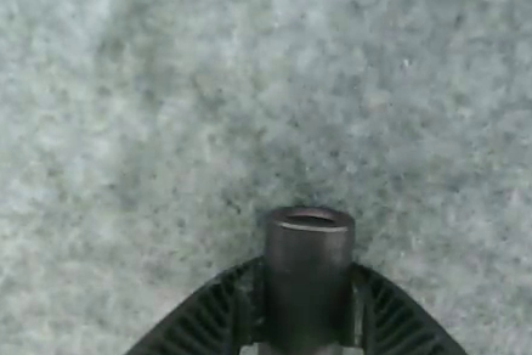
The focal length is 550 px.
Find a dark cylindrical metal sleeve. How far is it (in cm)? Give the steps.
Location: (309, 247)
Endpoints: (264, 295), (350, 300)
Size in the image = sqrt((350 - 264)**2 + (300 - 295)**2) = 86 px
Physical size ~ 1.8 cm
Distance from the camera = focal length * physical size / size in the image = 550 * 1.8 / 86 = 11.5 cm
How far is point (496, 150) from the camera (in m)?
0.12
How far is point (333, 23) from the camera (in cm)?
11.0
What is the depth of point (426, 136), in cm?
11.5
